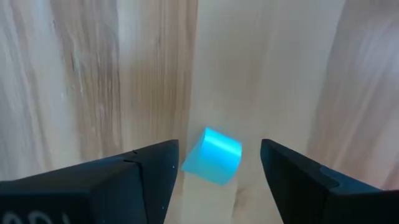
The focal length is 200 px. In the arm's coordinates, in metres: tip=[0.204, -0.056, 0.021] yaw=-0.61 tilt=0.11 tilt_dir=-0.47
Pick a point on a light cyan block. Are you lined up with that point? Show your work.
Light cyan block: at (212, 157)
Where the gripper would land: (212, 129)
Error right in the picture ≈ -0.001 m
Error up in the picture ≈ -0.014 m
Picture right, in the arm's axes = (cos(yaw), sin(yaw)) = (cos(-0.61), sin(-0.61)) = (0.820, -0.573)
Picture up, in the arm's axes = (-sin(yaw), cos(yaw)) = (0.573, 0.820)
Move = error right × picture right + error up × picture up = -0.001 × (0.820, -0.573) + (-0.014) × (0.573, 0.820) = (-0.009, -0.011) m
Goal = tip + move = (0.204, -0.056) + (-0.009, -0.011) = (0.195, -0.067) m
Distance to move = √((-0.009)² + (-0.011)²) = 0.014 m
Lined up (within 0.02 m)? 0.014 < 0.02, so yes
